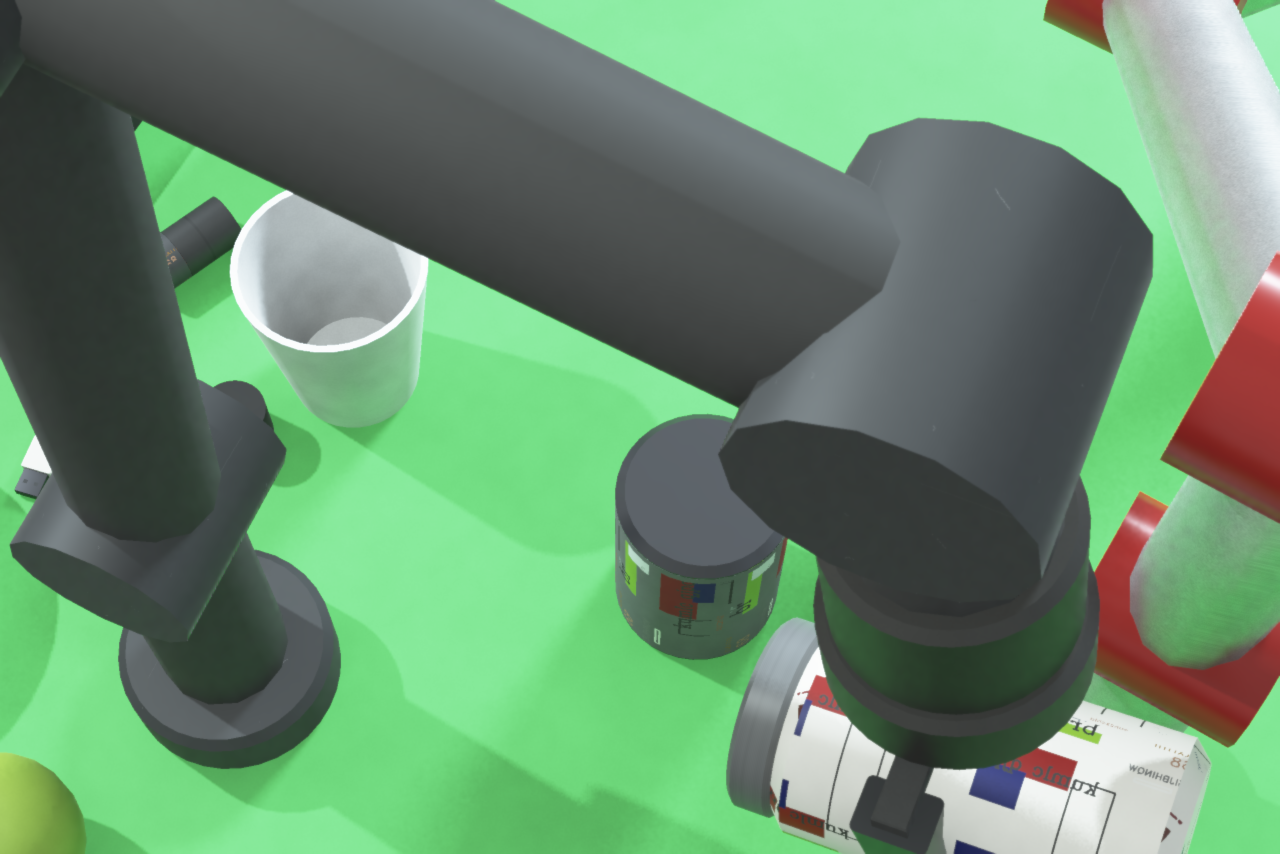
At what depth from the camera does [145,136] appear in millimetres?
1062

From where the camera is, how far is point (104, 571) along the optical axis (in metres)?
0.723

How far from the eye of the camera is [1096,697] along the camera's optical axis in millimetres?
789

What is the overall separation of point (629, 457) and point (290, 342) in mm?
155

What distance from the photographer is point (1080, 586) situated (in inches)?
20.10

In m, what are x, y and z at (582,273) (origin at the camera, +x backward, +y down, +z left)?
(-0.424, -0.031, 0.012)

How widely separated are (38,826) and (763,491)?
0.504m

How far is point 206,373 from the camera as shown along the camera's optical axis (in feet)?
3.301

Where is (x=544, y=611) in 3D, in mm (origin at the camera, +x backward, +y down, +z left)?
(-957, 84, 43)

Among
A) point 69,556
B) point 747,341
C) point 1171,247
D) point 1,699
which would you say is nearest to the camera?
point 747,341

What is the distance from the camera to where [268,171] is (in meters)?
0.433

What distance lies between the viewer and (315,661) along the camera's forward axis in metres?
0.909

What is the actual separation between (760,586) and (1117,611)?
0.652 ft

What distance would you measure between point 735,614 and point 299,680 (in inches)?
7.47

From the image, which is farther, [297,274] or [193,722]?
[297,274]

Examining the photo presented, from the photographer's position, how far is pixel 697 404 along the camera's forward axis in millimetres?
1002
